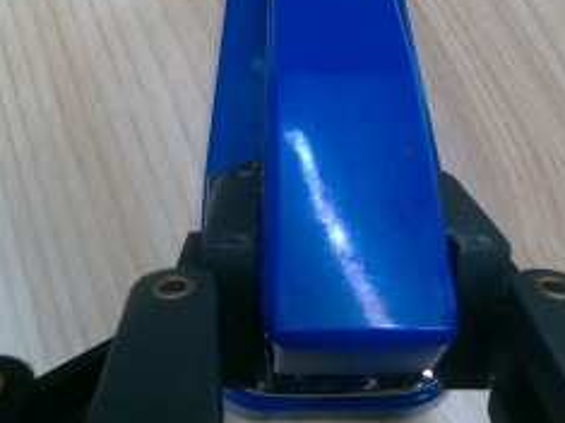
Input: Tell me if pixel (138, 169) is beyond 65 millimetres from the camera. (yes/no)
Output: Yes
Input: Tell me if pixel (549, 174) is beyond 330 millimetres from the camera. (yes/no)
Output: No
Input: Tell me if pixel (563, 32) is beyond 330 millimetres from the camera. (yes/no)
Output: No
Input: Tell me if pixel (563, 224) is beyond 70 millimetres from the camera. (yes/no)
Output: Yes
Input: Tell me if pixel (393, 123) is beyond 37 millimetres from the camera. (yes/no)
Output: Yes
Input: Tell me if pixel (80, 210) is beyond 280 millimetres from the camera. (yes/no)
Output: No
